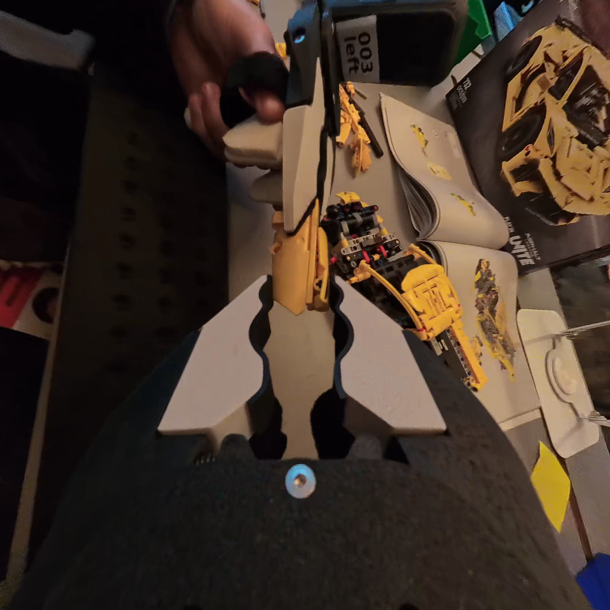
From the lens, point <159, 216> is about 0.190 m away.
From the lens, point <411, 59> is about 0.177 m away.
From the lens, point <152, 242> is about 0.183 m away.
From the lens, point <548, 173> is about 0.399 m away.
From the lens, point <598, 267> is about 2.576 m away.
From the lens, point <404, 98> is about 0.445 m away.
